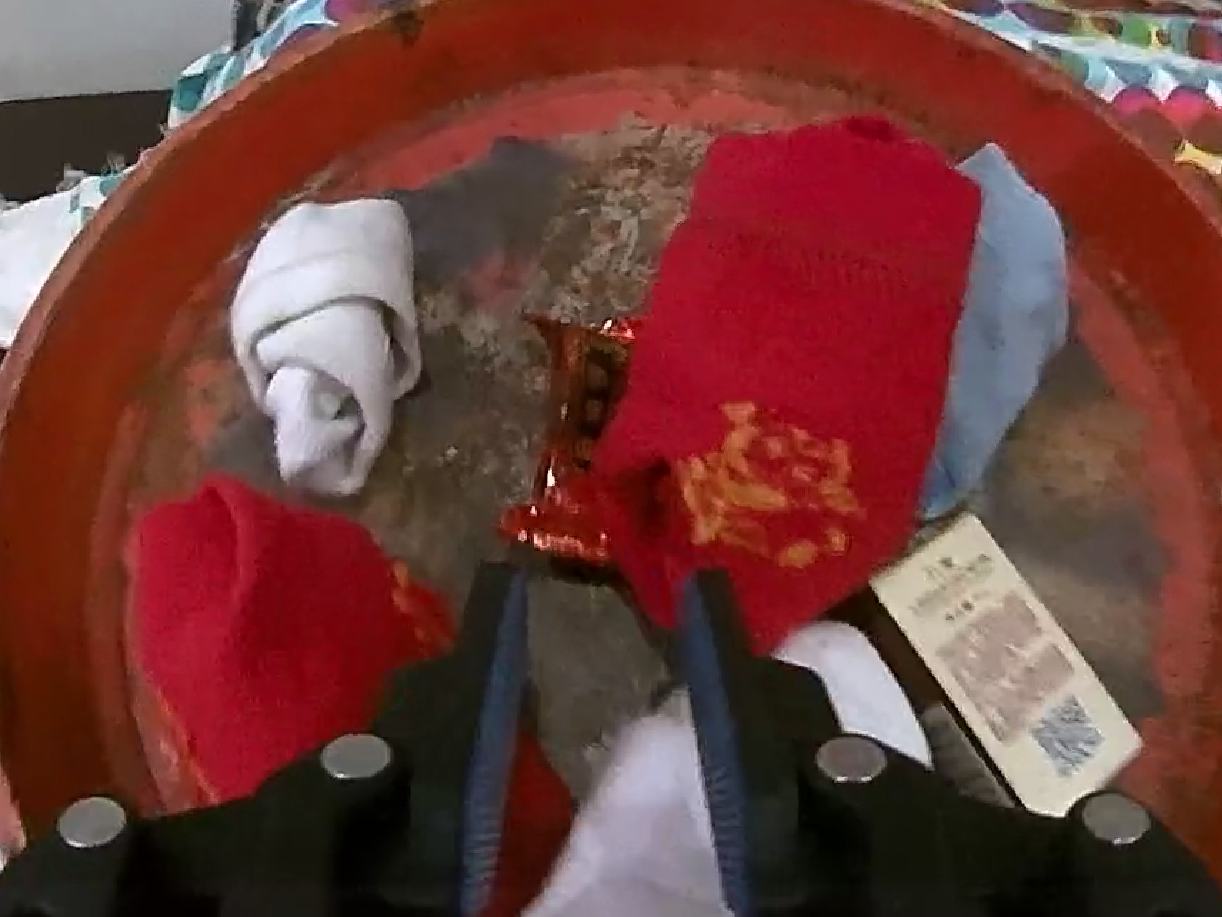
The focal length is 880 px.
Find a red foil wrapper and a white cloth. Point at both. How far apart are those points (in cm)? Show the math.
Red foil wrapper: pixel (587, 357), depth ≈ 19.0 cm
White cloth: pixel (326, 300), depth ≈ 17.8 cm
Gap across the image ≈ 5.6 cm
Depth gap = 19.0 - 17.8 = 1.2 cm
Distance = √(gap across the image² + depth gap²) = √(5.6² + 1.2²) = 5.7 cm
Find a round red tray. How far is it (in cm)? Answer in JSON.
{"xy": [1174, 500], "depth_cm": 19.0}
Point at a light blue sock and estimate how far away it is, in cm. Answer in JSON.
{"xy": [1015, 293], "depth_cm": 17.7}
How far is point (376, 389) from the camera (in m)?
0.180
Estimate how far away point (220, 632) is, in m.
0.119
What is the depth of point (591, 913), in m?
0.114
